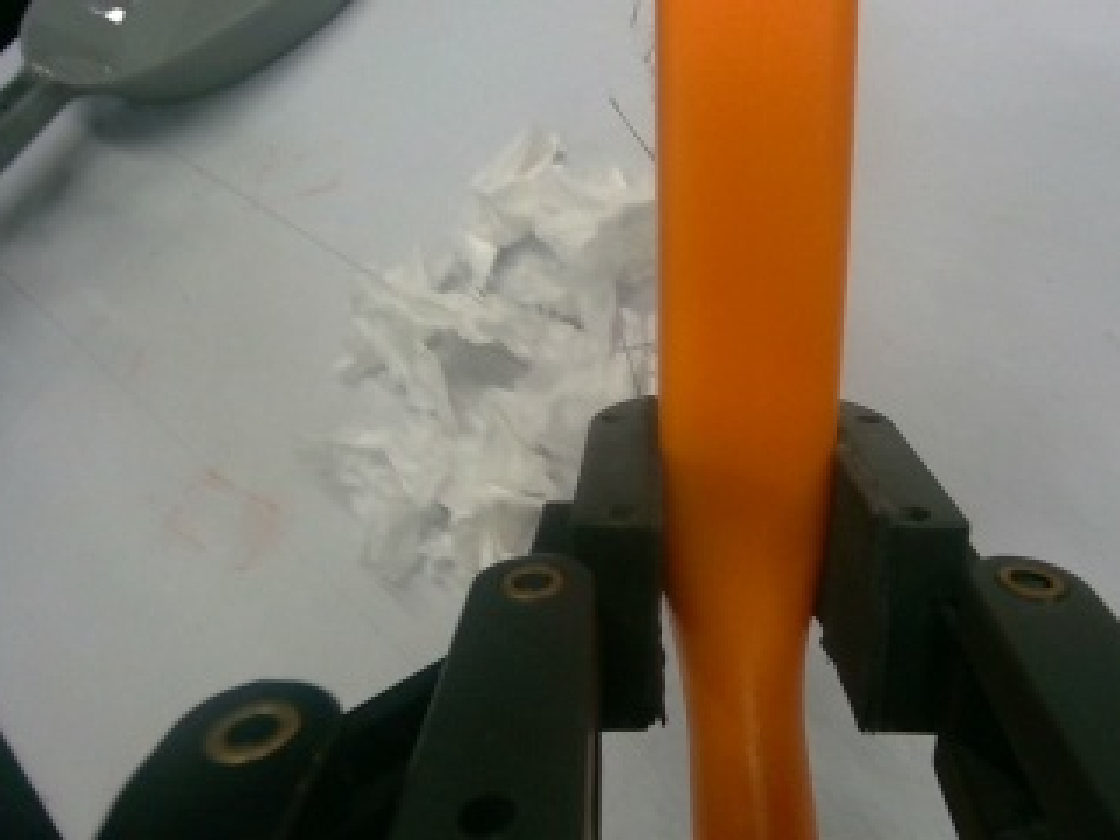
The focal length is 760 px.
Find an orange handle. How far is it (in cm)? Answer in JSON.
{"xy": [754, 54], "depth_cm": 7.8}
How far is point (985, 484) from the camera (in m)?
0.191
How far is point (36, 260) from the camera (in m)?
0.354
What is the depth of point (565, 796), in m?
0.048
